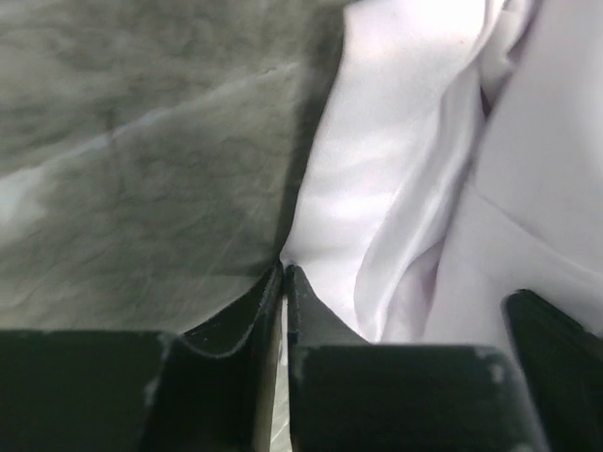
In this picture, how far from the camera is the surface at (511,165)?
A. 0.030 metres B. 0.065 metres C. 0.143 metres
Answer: C. 0.143 metres
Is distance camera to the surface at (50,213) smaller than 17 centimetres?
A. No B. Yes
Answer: B. Yes
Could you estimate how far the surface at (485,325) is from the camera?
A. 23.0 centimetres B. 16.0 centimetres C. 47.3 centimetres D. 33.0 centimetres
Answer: B. 16.0 centimetres
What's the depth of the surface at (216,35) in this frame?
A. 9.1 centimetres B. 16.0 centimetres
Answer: A. 9.1 centimetres
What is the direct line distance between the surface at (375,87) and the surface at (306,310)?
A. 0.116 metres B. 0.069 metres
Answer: B. 0.069 metres
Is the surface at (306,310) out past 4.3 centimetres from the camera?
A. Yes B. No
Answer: A. Yes
